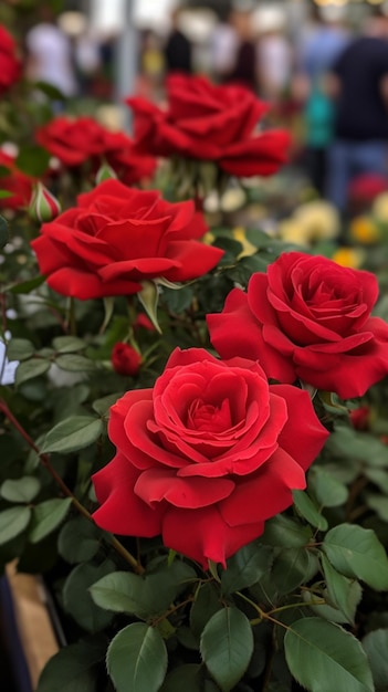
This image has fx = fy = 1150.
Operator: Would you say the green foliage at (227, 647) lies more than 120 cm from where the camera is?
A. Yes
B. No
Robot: B
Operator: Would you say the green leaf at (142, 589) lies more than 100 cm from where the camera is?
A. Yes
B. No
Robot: B
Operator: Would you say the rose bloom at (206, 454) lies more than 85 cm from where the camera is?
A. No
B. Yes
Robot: A
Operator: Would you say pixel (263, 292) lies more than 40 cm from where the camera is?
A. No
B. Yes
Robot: B
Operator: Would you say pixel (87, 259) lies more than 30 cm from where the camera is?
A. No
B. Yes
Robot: B
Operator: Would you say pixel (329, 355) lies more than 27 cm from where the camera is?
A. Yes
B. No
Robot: A
